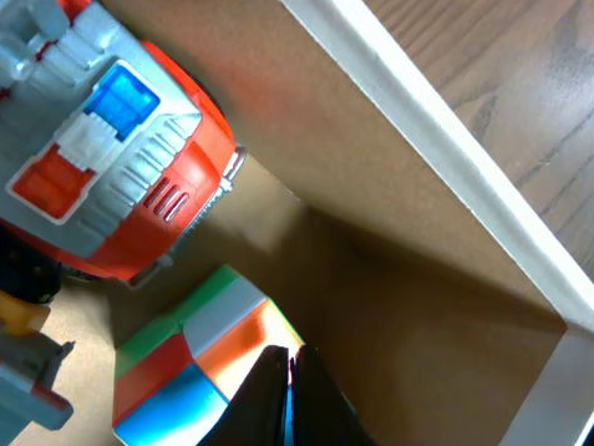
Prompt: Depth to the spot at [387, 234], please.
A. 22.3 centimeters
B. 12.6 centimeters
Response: B

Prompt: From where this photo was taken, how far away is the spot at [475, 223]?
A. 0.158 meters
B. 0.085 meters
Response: B

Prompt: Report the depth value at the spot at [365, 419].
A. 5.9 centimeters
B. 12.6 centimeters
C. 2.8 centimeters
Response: B

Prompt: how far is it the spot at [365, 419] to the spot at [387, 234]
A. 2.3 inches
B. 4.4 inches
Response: A

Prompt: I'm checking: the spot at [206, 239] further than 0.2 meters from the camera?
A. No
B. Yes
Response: A

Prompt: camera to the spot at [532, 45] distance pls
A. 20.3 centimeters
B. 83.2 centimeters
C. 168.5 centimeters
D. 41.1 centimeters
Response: A

